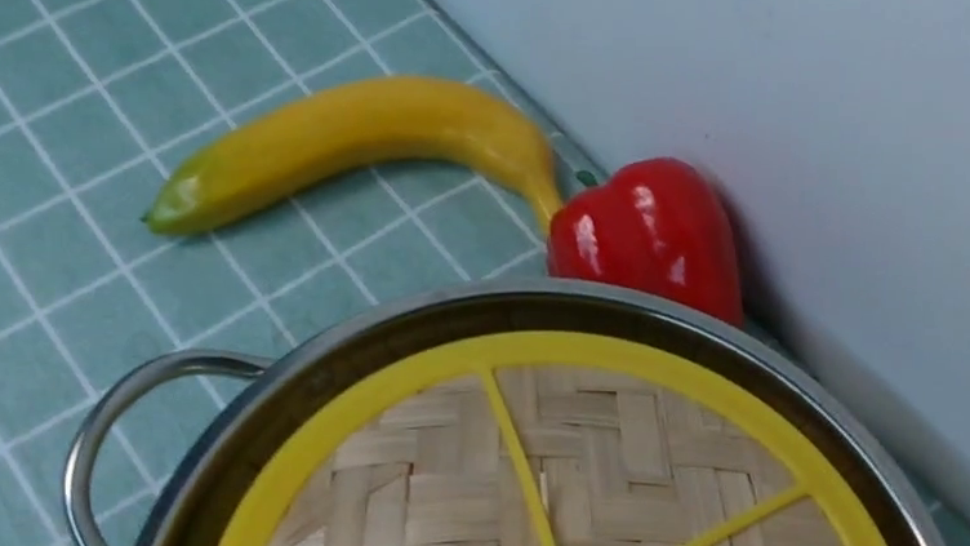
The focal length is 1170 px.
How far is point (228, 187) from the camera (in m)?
0.52
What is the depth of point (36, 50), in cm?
57.9
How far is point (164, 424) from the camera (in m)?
0.49
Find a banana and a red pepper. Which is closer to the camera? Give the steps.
Banana: pixel (377, 120), depth: about 54.5 cm
Red pepper: pixel (640, 230), depth: about 47.8 cm
Comparison: 47.8 < 54.5
Closer to the camera: red pepper
